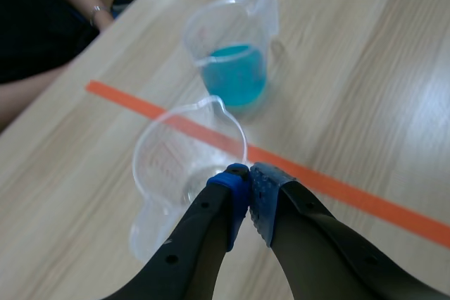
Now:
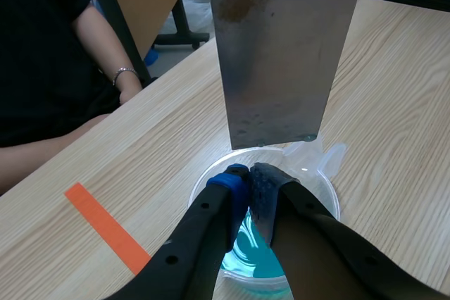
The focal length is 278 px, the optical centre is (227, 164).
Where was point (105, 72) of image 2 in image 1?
[82, 14]
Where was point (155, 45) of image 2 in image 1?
[114, 5]
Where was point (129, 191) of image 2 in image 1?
[134, 73]
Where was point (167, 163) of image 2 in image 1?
[158, 51]
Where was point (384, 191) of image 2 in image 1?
[314, 36]
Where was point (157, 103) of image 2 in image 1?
[140, 15]
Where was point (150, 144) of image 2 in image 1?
[142, 43]
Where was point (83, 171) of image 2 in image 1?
[95, 70]
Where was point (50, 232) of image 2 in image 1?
[83, 109]
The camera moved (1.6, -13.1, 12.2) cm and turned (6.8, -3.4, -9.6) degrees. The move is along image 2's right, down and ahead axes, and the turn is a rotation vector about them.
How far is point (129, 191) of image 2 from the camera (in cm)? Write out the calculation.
In image 1: (134, 73)
Lens distortion: small
Corrected for the turn = (134, 73) rotated by (-6.8, 3.4, 9.6) degrees = (168, 97)
Disparity in y = 97 - 191 = -94 px
Pixels from centre = 97 - 164 = -67 px
Depth = (focal length * move down - pixels from centre * move ahead) / disparity = (278 * (-13.1) - (-67) * 12.2) / (-94) = (-3641.8 - (-817.4)) / (-94) = -2824.4 / (-94) = 30.0 cm
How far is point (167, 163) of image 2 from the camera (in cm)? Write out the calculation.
In image 1: (158, 51)
Lens distortion: small
Corrected for the turn = (158, 51) rotated by (-6.8, 3.4, 9.6) degrees = (194, 81)
Disparity in y = 81 - 163 = -82 px
Pixels from centre = 81 - 164 = -83 px
Depth = (focal length * move down - pixels from centre * move ahead) / disparity = (278 * (-13.1) - (-83) * 12.2) / (-82) = (-3641.8 - (-1012.6)) / (-82) = -2629.2 / (-82) = 32.1 cm
